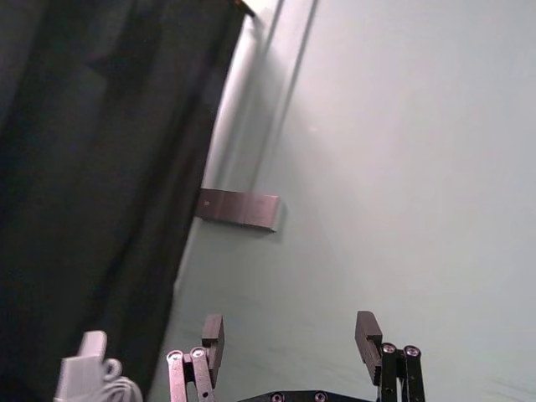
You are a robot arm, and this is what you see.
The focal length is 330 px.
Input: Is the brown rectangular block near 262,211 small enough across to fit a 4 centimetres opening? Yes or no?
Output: no
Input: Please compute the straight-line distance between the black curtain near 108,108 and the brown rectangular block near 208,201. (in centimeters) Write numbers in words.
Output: thirty-five centimetres
